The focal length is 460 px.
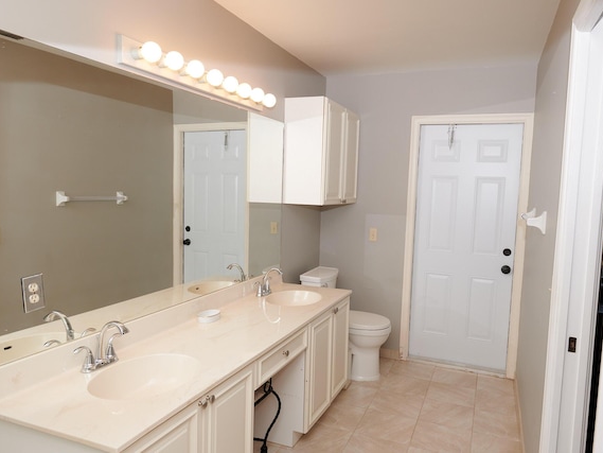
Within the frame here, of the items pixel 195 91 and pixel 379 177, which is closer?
pixel 195 91

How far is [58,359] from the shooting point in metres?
1.64

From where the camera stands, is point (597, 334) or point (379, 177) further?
point (379, 177)

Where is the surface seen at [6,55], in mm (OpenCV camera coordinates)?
(-944, -547, 1471)

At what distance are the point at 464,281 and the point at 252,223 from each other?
193 cm

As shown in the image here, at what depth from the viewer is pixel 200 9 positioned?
2.35 metres

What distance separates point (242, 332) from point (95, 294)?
2.21 feet

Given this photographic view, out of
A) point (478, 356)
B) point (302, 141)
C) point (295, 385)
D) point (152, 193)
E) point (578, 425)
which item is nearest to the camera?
point (578, 425)

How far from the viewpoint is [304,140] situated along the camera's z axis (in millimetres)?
3197

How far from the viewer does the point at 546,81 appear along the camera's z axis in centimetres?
266

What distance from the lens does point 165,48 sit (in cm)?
212

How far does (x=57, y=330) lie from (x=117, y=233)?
1.46ft

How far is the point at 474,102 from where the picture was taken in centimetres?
358

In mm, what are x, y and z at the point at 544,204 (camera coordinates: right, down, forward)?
(1244, -114, 2337)

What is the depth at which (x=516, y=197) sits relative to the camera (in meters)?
3.55

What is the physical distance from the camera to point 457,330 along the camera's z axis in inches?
151

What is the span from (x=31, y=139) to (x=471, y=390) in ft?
10.7

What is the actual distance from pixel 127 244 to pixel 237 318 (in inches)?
27.8

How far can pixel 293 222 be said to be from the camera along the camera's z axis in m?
3.55

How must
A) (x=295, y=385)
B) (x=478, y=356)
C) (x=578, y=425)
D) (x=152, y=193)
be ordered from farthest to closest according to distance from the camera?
(x=478, y=356)
(x=295, y=385)
(x=152, y=193)
(x=578, y=425)

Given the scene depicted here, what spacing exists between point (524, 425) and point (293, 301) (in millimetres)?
1550

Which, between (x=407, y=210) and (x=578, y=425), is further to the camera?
(x=407, y=210)

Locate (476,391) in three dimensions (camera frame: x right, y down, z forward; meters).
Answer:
(1.30, 1.23, 3.40)
